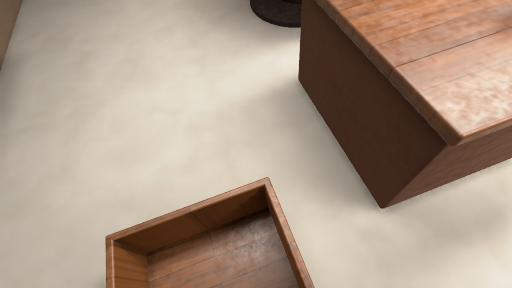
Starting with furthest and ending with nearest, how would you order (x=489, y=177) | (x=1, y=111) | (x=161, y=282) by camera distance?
(x=1, y=111), (x=489, y=177), (x=161, y=282)

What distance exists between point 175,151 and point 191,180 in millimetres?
286

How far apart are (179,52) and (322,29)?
61.75 inches

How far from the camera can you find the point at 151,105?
7.138ft

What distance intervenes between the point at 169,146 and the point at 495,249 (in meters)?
2.079

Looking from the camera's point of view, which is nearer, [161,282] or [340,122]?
[161,282]

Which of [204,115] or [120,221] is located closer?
[120,221]

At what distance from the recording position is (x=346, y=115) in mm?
1532

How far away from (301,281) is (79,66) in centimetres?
280.7

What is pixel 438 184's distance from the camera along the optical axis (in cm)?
147.3

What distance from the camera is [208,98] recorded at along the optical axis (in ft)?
7.060

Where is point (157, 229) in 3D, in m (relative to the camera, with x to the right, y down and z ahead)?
(-0.491, 0.426, 1.277)

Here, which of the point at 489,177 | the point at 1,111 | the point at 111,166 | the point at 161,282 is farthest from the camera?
the point at 1,111

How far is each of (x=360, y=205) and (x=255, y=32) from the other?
191.0cm

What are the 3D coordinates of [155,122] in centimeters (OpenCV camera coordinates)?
(-81.3, -17.4, 207.1)

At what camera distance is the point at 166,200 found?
1.701m

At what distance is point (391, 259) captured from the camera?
1.385 m

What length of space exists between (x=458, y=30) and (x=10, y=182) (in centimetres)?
288.8

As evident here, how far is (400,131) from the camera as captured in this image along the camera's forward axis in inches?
43.61

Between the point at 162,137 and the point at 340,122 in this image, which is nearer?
the point at 340,122

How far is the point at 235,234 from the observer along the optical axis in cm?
149.9

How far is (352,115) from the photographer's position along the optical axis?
57.59 inches

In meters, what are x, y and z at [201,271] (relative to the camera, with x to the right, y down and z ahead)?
(-0.301, 0.703, 1.413)
